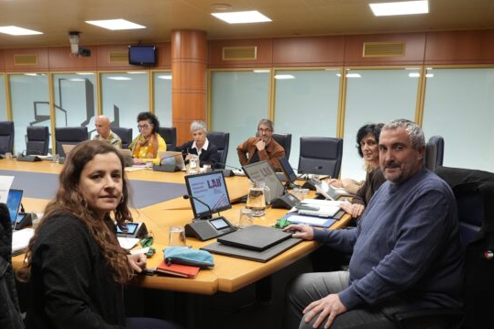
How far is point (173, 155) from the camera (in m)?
5.634
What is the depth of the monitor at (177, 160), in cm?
569.4
